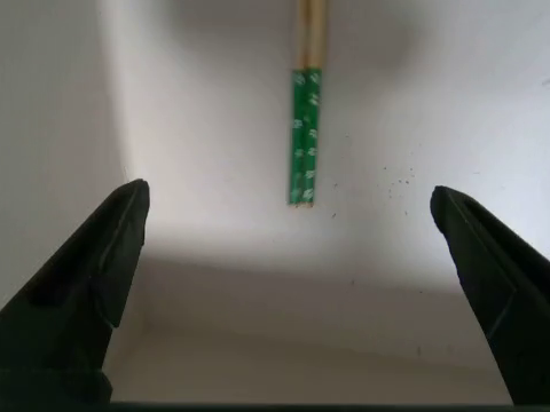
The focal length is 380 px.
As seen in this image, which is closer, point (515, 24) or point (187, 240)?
point (515, 24)

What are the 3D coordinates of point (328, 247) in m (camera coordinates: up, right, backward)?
(-0.025, 0.031, -0.223)

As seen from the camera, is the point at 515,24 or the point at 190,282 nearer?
the point at 515,24

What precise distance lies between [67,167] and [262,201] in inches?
4.05

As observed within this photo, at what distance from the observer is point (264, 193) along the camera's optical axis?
216mm

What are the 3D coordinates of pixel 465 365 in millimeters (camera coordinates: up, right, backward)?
(-102, 121, -240)

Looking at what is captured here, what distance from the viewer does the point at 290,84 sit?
0.19 meters

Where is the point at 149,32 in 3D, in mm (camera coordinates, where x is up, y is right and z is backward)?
(88, -64, -187)

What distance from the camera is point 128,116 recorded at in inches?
8.03

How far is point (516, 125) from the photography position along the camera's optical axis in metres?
0.18

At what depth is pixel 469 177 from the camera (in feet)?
0.63

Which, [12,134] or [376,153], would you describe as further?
[376,153]

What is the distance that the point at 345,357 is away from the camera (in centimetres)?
24.6

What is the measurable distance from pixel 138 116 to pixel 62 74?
0.184 feet

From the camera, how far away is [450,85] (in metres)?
0.18

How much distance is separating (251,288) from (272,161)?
89 mm

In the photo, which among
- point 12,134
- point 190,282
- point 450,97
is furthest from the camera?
point 190,282

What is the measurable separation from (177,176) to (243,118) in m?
0.06

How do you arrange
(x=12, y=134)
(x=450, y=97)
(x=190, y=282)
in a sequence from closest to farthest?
(x=12, y=134) → (x=450, y=97) → (x=190, y=282)

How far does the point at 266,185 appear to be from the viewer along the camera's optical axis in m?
0.21

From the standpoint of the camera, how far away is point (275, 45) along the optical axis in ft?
0.59

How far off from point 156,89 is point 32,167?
3.18 inches

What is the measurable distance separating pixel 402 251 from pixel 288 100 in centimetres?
10.7
